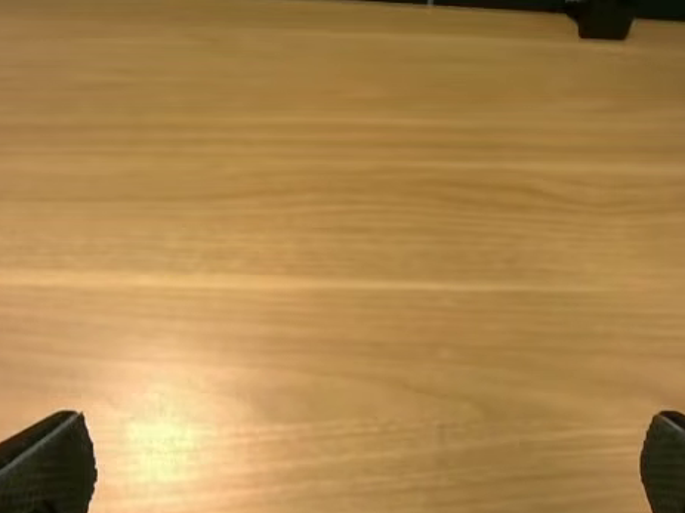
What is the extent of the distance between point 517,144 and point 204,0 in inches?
12.74

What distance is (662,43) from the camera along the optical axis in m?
0.541

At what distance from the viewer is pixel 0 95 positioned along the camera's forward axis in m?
0.424

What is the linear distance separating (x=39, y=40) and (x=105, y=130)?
0.143 metres

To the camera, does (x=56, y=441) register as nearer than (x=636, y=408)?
Yes

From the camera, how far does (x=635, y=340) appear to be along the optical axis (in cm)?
31.1

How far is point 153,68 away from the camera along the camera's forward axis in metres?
0.458

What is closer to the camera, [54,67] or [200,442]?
[200,442]

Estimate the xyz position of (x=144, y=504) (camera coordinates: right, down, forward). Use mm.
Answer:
(-82, 103, 243)

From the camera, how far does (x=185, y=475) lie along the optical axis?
0.826ft

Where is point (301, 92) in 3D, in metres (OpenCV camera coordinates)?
(-0.032, -0.128, 0.448)

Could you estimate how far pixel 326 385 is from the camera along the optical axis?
28.4 centimetres

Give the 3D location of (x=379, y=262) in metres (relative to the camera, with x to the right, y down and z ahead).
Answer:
(0.022, 0.003, 0.338)

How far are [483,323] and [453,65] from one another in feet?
0.874

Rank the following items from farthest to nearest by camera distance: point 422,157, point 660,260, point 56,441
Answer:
point 422,157 → point 660,260 → point 56,441

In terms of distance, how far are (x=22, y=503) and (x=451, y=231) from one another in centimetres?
31.2

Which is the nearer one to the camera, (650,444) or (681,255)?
(650,444)

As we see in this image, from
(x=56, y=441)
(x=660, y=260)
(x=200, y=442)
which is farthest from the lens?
(x=660, y=260)

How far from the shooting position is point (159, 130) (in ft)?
1.337

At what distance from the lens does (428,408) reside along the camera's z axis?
27.8 centimetres

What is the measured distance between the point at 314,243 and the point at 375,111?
14.3 cm

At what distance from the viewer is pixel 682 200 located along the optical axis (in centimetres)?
39.1

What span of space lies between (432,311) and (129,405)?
0.160m
